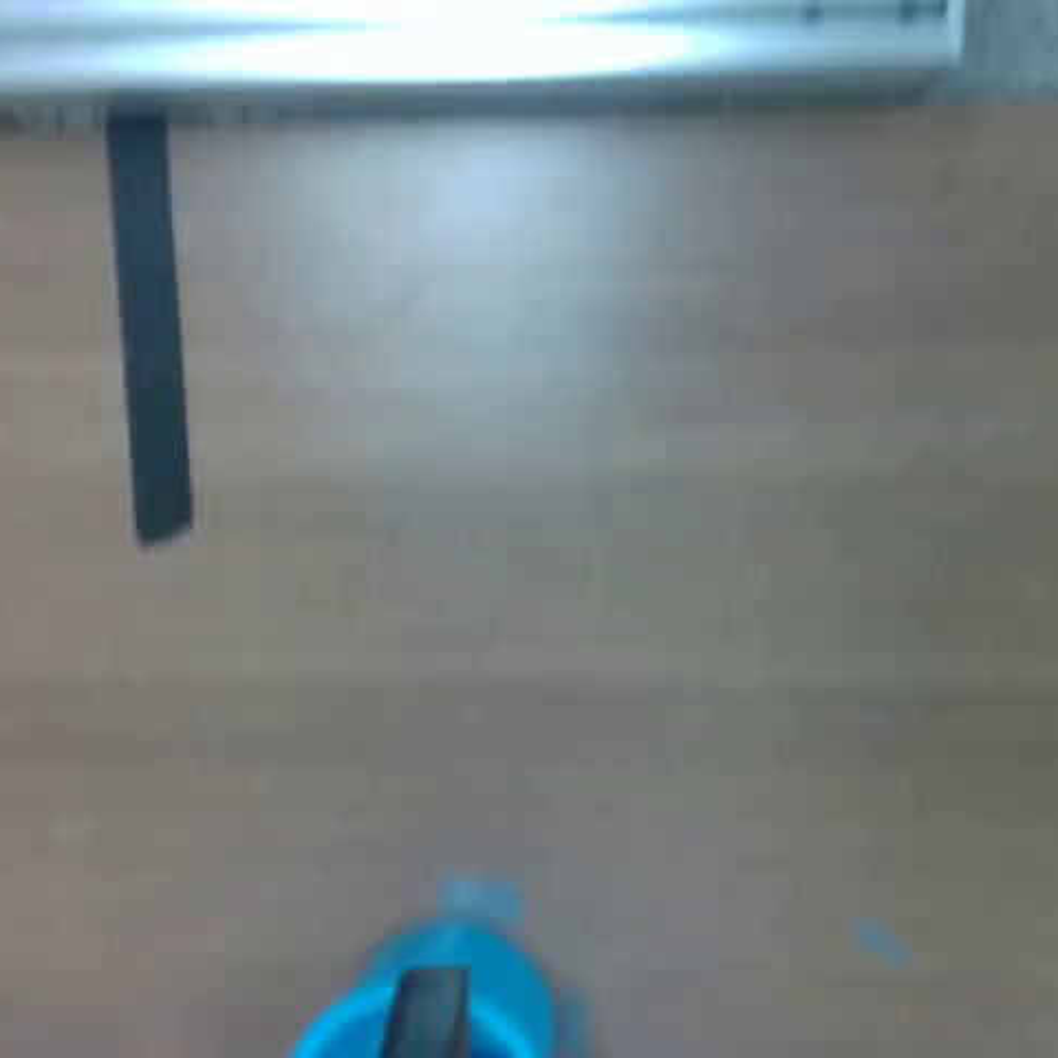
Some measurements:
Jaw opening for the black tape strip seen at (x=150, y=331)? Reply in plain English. The width across the black tape strip seen at (x=150, y=331) works out to 0.024 m.
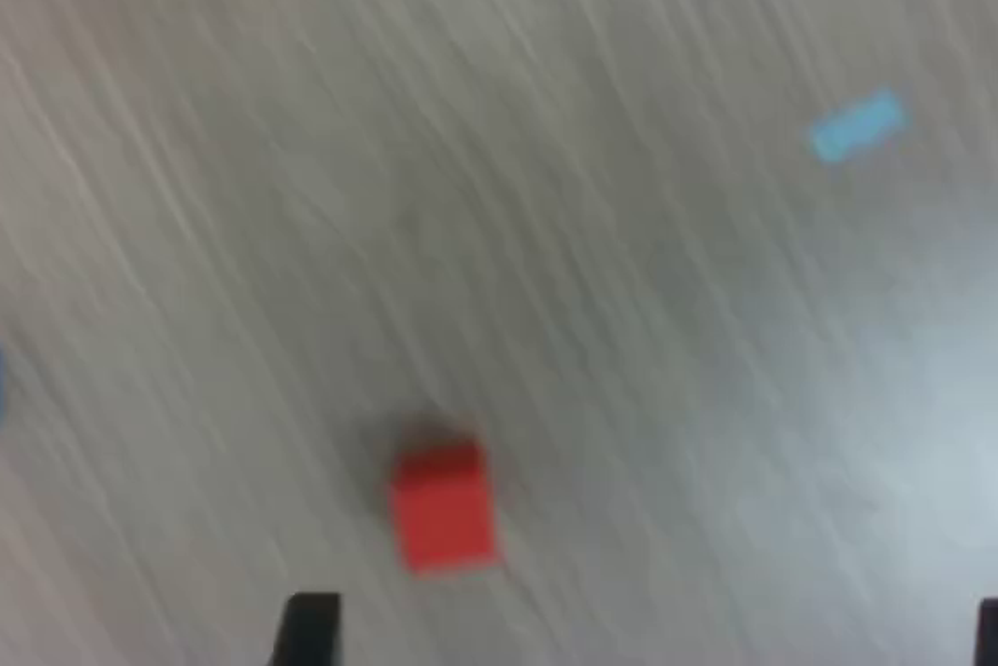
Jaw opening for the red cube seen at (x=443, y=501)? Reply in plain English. The width across the red cube seen at (x=443, y=501) works out to 0.027 m.
